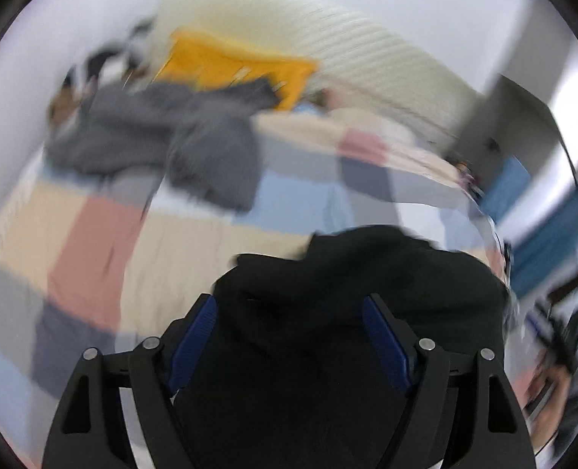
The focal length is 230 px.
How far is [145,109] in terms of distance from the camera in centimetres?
42.6

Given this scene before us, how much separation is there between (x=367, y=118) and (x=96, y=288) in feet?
3.280

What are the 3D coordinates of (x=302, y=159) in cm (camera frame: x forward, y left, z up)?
(59.3, -3.4, 19.9)

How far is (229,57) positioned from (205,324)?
97.6 centimetres

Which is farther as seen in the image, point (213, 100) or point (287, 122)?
point (287, 122)

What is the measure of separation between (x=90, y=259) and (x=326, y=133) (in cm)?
68.3

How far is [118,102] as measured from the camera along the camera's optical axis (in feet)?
1.307

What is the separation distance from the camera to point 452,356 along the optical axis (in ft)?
0.201

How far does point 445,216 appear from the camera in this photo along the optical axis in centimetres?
64.3

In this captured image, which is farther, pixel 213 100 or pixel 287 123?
pixel 287 123

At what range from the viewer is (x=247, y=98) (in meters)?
0.674

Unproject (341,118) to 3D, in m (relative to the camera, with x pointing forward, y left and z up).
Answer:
(0.801, -0.200, 0.446)

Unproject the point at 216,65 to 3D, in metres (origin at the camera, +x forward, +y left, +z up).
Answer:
(0.705, 0.286, 0.665)

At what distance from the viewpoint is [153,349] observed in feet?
0.211

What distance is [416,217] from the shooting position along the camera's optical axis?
60.3 cm

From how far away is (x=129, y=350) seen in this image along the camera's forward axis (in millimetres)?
221

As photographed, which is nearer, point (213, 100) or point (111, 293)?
point (111, 293)

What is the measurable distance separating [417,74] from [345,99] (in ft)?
1.440

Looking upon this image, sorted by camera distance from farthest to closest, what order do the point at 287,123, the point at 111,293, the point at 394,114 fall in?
the point at 394,114 → the point at 287,123 → the point at 111,293

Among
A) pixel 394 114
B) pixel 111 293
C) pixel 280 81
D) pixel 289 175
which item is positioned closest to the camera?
pixel 111 293

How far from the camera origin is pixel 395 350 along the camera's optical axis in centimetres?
7.2

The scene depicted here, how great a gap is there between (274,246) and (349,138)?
482 millimetres

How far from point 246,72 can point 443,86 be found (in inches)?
39.00
